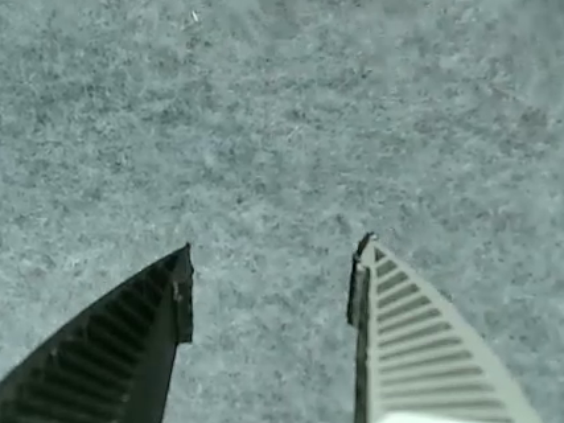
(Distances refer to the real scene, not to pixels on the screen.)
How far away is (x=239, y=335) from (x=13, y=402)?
0.259ft

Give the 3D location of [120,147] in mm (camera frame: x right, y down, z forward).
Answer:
(-42, -17, 151)

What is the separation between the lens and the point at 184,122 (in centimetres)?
15.1

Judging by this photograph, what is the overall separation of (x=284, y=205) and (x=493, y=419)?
81mm

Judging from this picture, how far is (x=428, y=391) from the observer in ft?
0.29

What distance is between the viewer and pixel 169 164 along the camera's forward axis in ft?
0.50

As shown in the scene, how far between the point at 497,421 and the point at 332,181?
3.16 inches

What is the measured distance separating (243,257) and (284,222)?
14mm

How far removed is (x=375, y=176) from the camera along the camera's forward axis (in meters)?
0.15

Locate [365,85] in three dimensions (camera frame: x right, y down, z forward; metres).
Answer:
(0.021, -0.032, 0.153)

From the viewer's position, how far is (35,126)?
149mm

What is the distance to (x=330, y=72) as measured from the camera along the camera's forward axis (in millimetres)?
152

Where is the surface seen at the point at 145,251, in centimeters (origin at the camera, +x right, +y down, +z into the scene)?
(-3.5, 1.1, 15.4)

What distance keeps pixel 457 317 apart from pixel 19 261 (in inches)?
4.28

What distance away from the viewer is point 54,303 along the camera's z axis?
15.4 cm

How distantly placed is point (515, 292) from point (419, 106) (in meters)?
0.05

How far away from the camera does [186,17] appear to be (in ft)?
0.49

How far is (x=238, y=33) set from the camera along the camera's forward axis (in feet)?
0.49
